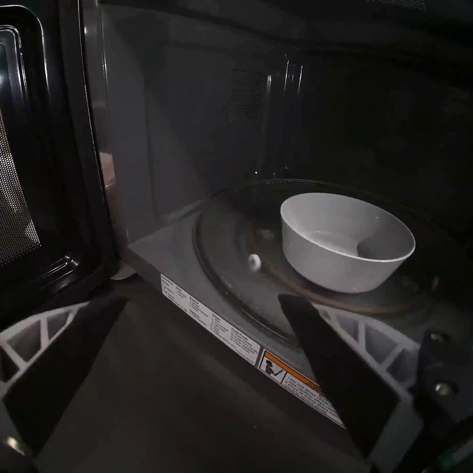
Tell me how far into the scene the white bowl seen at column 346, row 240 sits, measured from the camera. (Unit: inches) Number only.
10.3

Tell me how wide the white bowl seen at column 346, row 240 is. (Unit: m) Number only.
0.097

